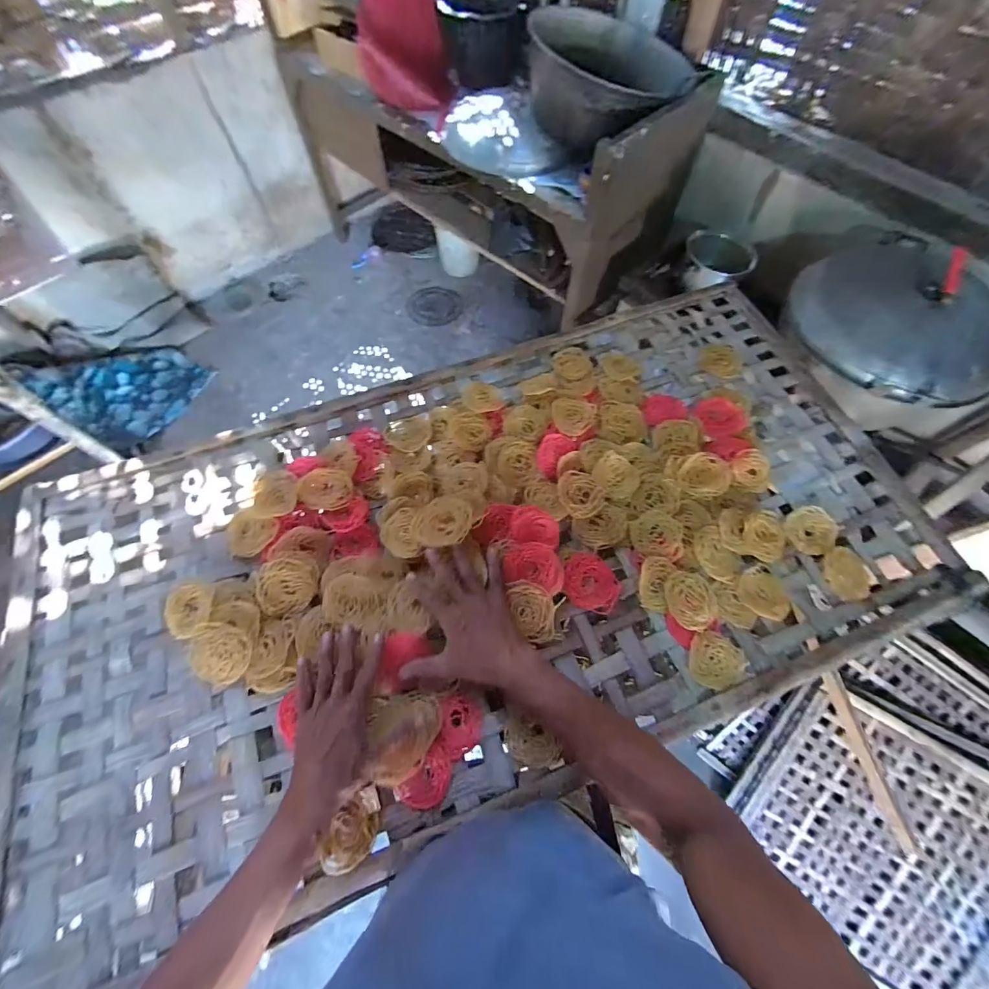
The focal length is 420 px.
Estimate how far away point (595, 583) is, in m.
0.556
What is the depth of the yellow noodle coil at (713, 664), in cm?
50.5
